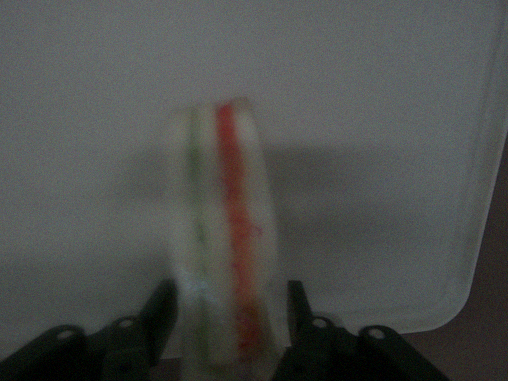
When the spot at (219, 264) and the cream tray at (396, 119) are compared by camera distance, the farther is the cream tray at (396, 119).
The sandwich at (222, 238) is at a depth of 0.135 m.
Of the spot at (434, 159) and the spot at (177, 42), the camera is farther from the spot at (434, 159).
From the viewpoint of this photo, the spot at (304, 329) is 0.111 m away.
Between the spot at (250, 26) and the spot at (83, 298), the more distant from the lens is the spot at (83, 298).
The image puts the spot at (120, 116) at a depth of 0.184 m.
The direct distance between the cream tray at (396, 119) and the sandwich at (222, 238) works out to 0.150 m.
